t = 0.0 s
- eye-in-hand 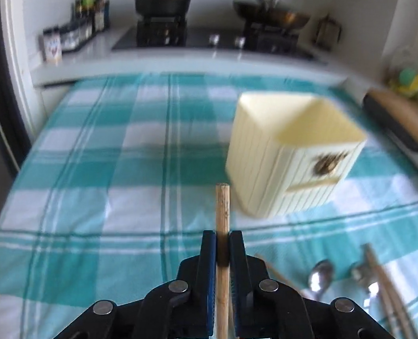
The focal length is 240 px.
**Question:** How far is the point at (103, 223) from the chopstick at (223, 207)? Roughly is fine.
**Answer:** 9 inches

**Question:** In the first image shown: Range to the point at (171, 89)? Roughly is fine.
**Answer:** 23 inches

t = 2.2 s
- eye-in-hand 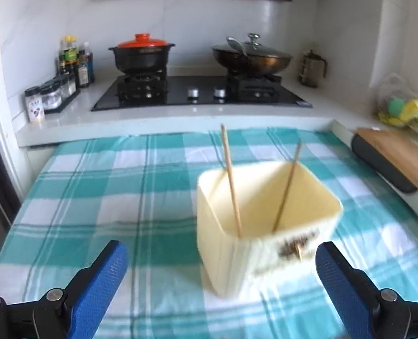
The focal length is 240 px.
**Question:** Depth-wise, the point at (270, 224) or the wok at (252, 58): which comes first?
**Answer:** the point at (270, 224)

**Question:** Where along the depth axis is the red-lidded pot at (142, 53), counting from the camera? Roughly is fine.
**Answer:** 29 inches

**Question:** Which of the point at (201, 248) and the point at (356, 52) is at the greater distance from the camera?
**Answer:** the point at (356, 52)

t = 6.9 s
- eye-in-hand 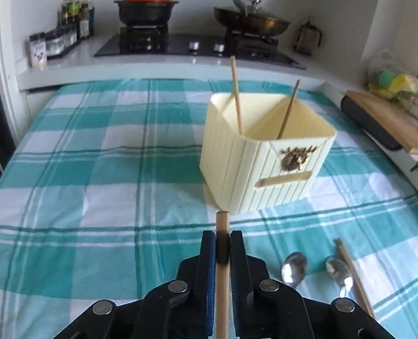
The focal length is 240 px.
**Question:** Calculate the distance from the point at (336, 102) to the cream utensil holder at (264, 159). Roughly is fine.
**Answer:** 24 inches

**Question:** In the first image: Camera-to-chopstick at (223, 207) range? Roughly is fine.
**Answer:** 5 inches

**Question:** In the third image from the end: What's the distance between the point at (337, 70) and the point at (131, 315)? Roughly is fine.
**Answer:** 37 inches

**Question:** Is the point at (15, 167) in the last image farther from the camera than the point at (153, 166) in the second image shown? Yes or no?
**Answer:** no

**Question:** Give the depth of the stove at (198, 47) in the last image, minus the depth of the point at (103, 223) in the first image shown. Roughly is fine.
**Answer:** 20 inches

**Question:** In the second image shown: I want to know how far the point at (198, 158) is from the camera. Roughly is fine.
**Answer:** 23 inches

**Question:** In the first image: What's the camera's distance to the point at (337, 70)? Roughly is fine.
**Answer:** 29 inches

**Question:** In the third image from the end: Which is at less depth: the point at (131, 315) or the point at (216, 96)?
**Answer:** the point at (131, 315)

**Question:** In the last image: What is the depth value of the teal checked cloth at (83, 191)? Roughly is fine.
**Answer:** 13 inches

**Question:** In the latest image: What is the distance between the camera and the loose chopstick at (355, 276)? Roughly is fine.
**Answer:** 11 inches

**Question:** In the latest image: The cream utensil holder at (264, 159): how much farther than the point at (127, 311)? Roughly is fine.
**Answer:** 8 inches

